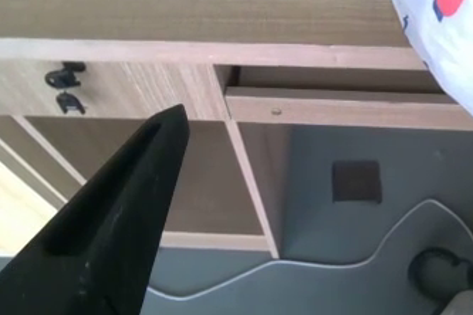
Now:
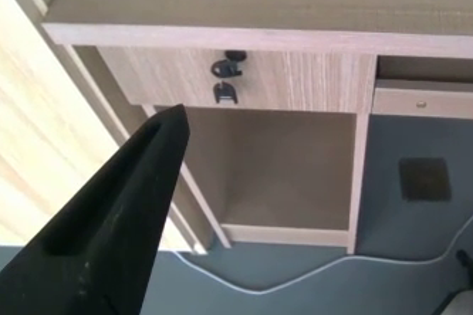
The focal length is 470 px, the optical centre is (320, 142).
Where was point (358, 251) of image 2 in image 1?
[283, 256]
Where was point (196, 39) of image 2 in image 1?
[21, 50]
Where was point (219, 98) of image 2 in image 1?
[65, 108]
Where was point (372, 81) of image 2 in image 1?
[219, 89]
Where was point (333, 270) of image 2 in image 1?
[260, 274]
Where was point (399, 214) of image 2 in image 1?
[328, 218]
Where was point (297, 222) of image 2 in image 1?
[216, 227]
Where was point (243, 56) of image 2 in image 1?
[82, 66]
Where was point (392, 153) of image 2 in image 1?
[323, 157]
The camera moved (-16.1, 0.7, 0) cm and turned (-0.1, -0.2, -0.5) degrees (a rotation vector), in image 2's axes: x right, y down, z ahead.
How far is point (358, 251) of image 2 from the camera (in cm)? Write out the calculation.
Match in image 1: (283, 256)
Lens distortion: small
Corrected for the turn = (283, 256) rotated by (0.1, 0.2, 0.5) degrees = (284, 255)
Parallax in x = 284 - 358 = -74 px
Pixels from centre = 284 - 320 = -36 px
Depth = (focal length · move right - pixels from centre · move ahead) / parallax = (470 · (-16.1) - (-36) · 0) / (-74) = (-7567 - 0) / (-74) = -7567 / (-74) = 102.3 cm
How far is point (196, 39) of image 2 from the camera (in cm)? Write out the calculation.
Match in image 1: (21, 50)
Lens distortion: small
Corrected for the turn = (21, 50) rotated by (0.1, 0.2, 0.5) degrees = (24, 47)
Parallax in x = 24 - 196 = -172 px
Pixels from centre = 24 - 320 = -296 px
Depth = (focal length · move right - pixels from centre · move ahead) / parallax = (470 · (-16.1) - (-296) · 0) / (-172) = (-7567 - 0) / (-172) = -7567 / (-172) = 44.0 cm
